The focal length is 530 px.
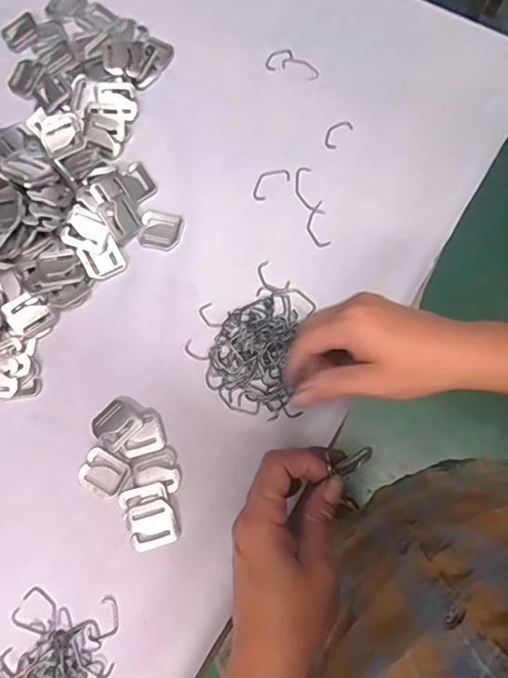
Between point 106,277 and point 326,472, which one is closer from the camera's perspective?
point 326,472

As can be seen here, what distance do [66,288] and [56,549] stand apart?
0.720 ft

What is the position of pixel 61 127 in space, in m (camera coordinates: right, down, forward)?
(-0.186, -0.205, 0.510)

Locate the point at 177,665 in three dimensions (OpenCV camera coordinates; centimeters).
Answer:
(-5.8, 24.7, 40.0)

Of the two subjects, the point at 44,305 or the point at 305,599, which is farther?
the point at 44,305

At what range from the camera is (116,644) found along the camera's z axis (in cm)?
40.7

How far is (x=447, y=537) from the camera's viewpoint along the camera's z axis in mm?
293

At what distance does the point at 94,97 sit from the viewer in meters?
0.507

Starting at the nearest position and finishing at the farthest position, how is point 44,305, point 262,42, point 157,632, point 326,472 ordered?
point 326,472 → point 157,632 → point 44,305 → point 262,42

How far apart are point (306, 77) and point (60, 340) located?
1.160 feet

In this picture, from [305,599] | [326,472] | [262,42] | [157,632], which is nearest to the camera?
[305,599]

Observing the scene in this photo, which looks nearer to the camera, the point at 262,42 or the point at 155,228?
the point at 155,228

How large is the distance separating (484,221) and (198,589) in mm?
1192

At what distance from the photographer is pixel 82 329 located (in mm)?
471

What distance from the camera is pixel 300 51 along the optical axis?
540mm

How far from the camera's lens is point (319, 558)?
287mm

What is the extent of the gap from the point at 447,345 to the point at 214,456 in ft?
0.708

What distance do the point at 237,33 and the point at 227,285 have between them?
281mm

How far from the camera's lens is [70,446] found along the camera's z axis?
445 millimetres

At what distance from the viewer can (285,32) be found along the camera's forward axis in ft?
1.796

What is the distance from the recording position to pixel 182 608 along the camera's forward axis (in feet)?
1.344

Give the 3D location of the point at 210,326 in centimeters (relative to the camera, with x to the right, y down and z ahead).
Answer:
(-3.8, -1.1, 46.6)
